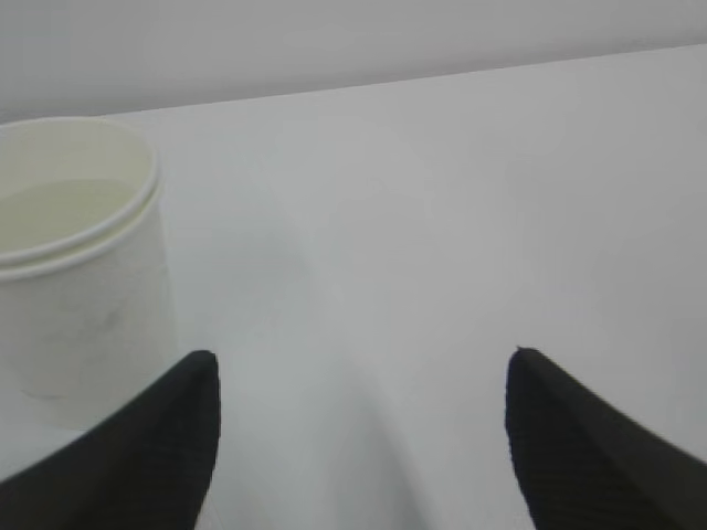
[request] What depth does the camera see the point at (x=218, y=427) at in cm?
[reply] 12
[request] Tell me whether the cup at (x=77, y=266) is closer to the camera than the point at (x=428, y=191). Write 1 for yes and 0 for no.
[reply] 1
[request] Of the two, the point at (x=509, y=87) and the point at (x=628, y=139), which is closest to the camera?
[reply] point at (x=628, y=139)
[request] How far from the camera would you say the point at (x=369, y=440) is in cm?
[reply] 19
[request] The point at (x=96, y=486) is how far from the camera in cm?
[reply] 7
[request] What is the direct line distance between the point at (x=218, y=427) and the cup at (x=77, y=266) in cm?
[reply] 6
